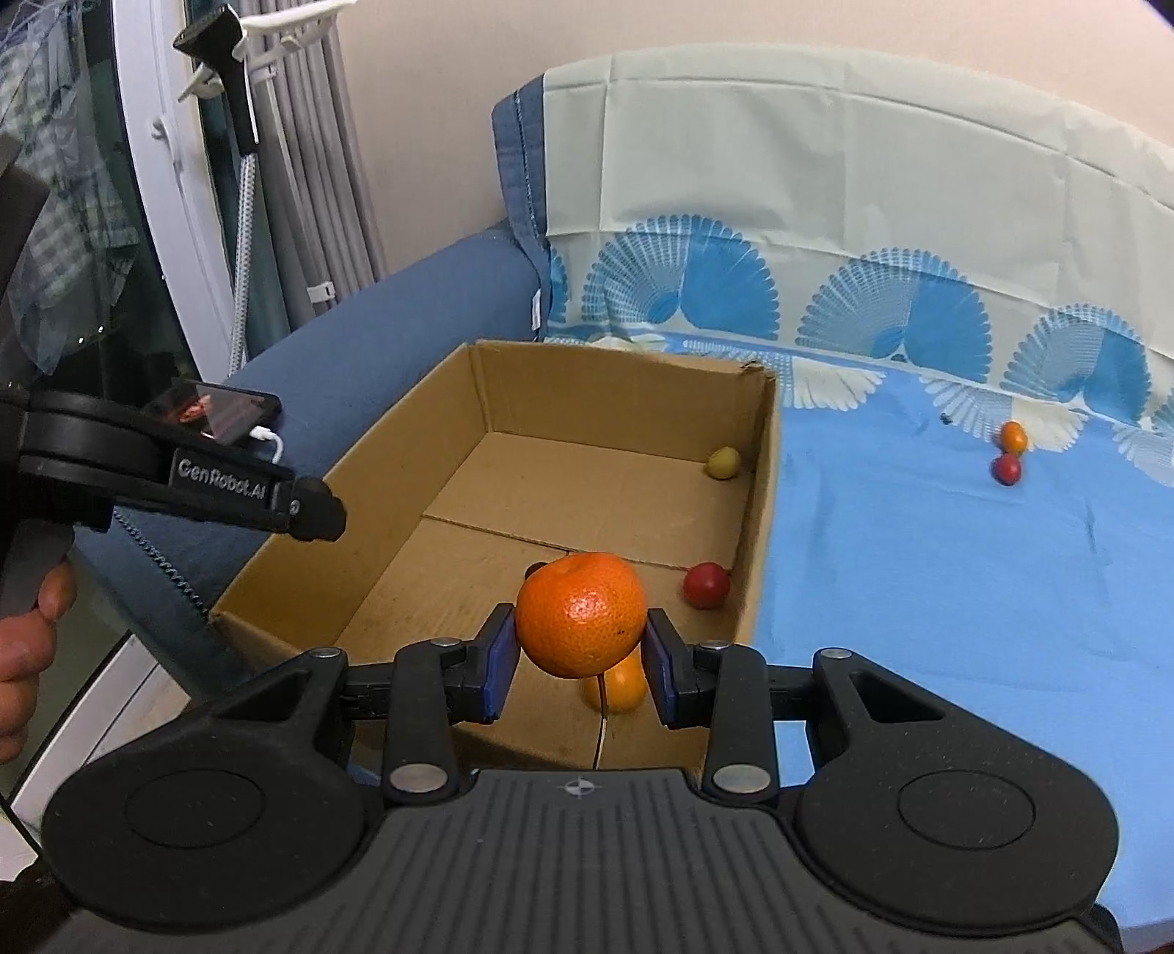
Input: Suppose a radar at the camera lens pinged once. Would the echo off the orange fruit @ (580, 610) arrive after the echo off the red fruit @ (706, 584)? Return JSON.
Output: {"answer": "no"}
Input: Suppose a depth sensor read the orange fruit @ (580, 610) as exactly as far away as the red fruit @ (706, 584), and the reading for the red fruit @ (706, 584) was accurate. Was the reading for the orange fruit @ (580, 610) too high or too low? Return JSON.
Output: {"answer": "too high"}
